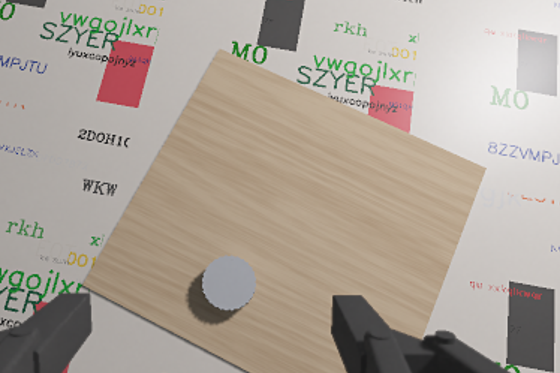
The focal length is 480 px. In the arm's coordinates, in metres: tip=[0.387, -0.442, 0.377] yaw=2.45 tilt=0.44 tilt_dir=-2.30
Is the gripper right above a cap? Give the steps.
Cap: at (229, 282)
Spot straight below the gripper: (227, 325)
Error right in the image ≈ 0.001 m
Error up in the image ≈ 0.036 m
Image right, in the arm's axes = (cos(yaw), sin(yaw)) = (cos(2.45), sin(2.45)) = (-0.770, 0.638)
Image up, in the arm's axes = (-sin(yaw), cos(yaw)) = (-0.638, -0.770)
Move = error right × image right + error up × image up = 0.001 × (-0.770, 0.638) + 0.036 × (-0.638, -0.770) = (-0.024, -0.027) m
Goal = tip + move = (0.387, -0.442) + (-0.024, -0.027) = (0.363, -0.469) m
Length of the move = √((-0.024)² + (-0.027)²) = 0.036 m
Lined up (within 0.02 m)? 0.036 ≥ 0.02, so no
